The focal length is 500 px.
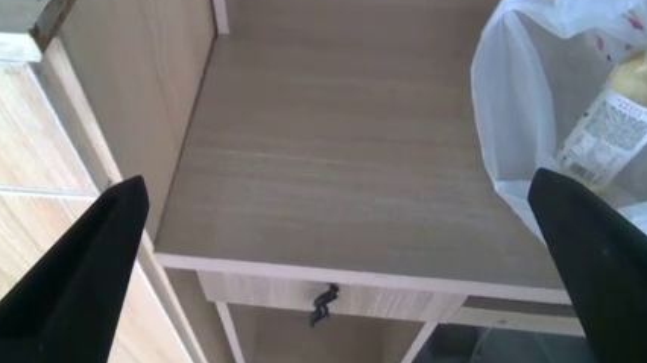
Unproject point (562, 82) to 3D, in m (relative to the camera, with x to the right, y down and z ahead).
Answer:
(0.242, -0.100, 0.546)

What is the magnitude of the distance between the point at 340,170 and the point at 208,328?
1.077 ft

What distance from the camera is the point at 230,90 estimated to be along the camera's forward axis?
583 millimetres

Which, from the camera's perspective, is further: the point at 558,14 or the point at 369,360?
the point at 369,360

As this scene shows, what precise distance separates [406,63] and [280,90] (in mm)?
159

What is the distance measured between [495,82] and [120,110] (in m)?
0.375

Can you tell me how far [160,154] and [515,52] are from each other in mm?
379

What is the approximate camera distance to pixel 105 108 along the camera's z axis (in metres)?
0.334

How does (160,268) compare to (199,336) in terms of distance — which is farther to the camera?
(199,336)

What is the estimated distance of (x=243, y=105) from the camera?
571mm

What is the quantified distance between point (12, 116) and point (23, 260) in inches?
8.51

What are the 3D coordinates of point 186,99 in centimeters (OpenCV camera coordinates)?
(-14.6, -8.5, 53.5)

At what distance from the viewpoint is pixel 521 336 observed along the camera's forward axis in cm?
113.6

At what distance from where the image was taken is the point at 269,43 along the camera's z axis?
0.636 metres

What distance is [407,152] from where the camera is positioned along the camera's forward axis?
0.545 meters

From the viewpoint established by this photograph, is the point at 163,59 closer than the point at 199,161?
Yes

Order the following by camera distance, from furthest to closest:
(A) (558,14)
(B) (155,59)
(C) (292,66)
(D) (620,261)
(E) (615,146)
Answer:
(C) (292,66) > (A) (558,14) > (E) (615,146) > (B) (155,59) > (D) (620,261)

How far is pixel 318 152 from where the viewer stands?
1.762 feet

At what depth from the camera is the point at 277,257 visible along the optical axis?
0.459m

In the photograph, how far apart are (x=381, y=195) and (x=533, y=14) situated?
25.5 centimetres

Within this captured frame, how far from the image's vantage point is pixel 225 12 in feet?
2.032

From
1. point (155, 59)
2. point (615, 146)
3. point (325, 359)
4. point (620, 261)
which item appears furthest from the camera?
point (325, 359)

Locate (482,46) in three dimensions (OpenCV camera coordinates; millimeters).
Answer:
(167, -143, 568)
